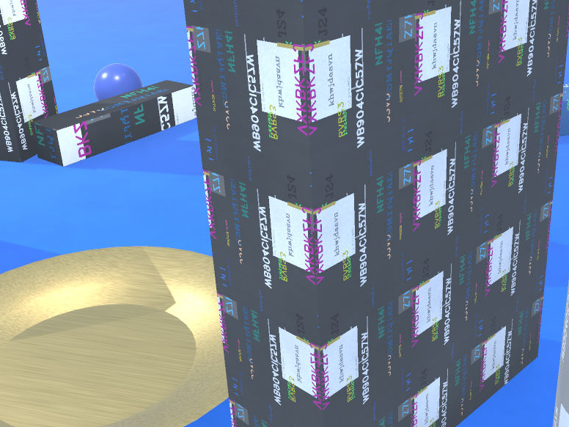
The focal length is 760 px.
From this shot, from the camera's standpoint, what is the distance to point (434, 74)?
0.288 m

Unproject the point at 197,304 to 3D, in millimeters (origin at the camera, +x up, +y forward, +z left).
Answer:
(-58, 486, 55)

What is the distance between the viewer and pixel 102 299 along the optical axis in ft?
1.657

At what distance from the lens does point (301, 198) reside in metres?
0.263

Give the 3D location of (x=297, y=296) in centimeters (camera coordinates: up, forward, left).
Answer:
(-3.1, 28.4, -0.5)

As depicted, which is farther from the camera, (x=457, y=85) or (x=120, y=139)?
(x=120, y=139)

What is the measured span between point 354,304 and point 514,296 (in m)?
0.131

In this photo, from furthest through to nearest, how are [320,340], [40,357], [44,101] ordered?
[44,101]
[40,357]
[320,340]

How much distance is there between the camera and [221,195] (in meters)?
0.298

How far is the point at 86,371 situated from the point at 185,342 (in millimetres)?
60

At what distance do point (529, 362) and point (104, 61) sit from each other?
897mm

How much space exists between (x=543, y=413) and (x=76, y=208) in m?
0.425

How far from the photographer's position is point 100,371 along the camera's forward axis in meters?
0.435

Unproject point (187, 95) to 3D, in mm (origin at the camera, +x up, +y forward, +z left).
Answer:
(131, 852, 108)

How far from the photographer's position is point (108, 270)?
0.522m

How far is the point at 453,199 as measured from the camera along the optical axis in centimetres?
32.2

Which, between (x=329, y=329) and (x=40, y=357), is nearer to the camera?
(x=329, y=329)

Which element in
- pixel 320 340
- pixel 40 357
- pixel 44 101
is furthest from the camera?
pixel 44 101

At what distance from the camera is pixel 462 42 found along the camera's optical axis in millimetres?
296

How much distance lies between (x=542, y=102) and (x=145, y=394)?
253mm

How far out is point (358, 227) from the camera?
0.923ft

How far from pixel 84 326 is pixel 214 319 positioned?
84 millimetres

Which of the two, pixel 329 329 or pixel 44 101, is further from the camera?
pixel 44 101
